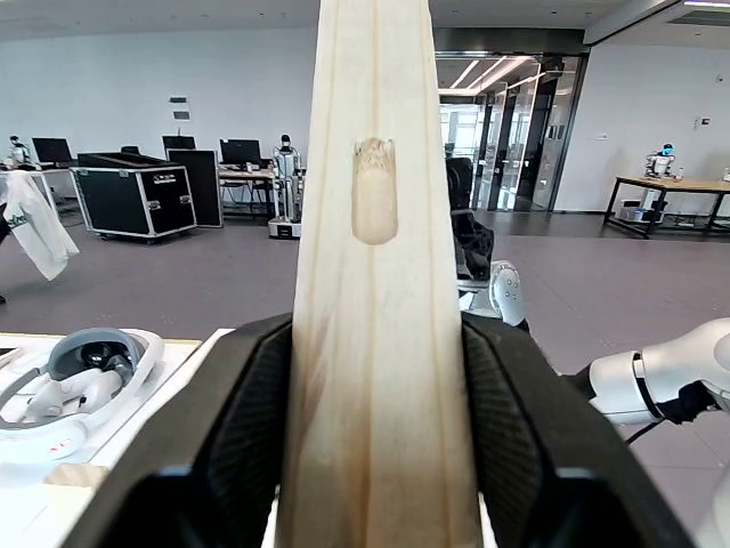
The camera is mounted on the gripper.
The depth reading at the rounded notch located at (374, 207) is 8.8 centimeters.
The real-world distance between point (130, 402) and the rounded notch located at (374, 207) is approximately 73.2 centimeters.
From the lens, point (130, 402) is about 63.2 centimeters away.
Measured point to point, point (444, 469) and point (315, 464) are 2.7 centimeters apart.
